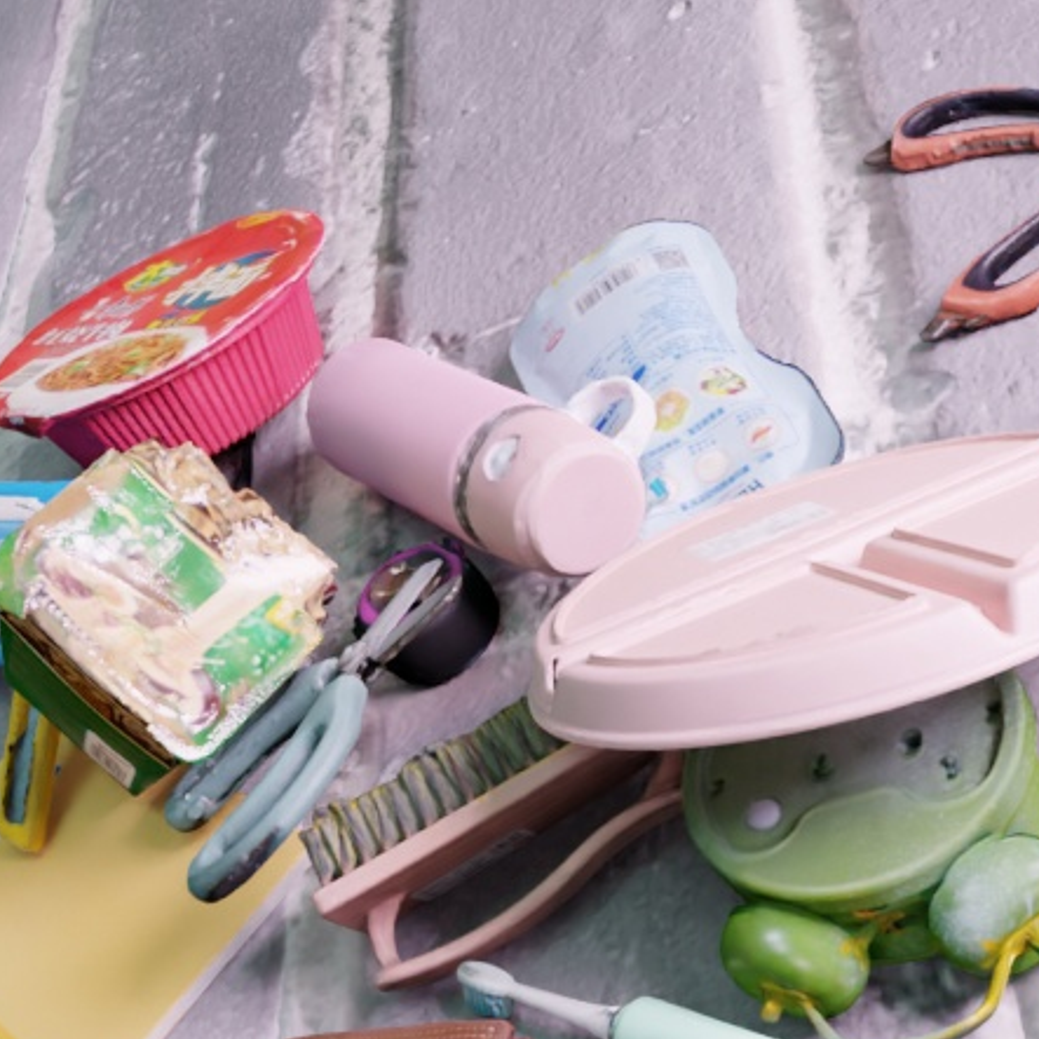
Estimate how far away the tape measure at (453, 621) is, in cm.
89.6
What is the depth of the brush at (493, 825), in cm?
78.4
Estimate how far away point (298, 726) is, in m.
0.818
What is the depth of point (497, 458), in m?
0.872
